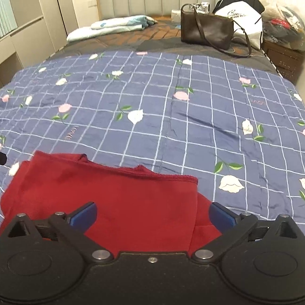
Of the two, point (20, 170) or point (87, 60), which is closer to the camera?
point (20, 170)

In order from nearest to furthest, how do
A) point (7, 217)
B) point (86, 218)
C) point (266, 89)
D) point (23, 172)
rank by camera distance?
point (86, 218) → point (7, 217) → point (23, 172) → point (266, 89)

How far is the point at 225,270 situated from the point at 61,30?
2.31 meters

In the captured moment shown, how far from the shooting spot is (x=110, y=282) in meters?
0.04

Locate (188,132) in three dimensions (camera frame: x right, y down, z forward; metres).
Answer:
(0.088, -0.050, 0.428)

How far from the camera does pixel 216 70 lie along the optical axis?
58.9cm

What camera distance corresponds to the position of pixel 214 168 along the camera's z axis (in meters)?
0.36

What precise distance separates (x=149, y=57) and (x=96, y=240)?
2.269 feet

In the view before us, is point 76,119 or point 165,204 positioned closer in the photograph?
point 165,204

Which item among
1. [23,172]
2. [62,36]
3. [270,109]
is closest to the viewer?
[23,172]

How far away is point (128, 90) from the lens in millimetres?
534

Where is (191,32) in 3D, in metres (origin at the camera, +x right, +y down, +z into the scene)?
(0.217, -0.691, 0.817)

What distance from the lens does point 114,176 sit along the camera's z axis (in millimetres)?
354

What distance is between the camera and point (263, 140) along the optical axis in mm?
393

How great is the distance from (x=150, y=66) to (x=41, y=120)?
44.8cm

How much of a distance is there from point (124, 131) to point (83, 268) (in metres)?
0.41

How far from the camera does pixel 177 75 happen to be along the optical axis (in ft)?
1.88

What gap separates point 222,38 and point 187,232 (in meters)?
0.98

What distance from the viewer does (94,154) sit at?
0.41 metres

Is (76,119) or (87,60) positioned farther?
(87,60)

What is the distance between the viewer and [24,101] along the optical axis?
1.969 feet

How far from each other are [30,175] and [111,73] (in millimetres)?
466

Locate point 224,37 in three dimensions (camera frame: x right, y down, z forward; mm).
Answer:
(399, -651, 767)
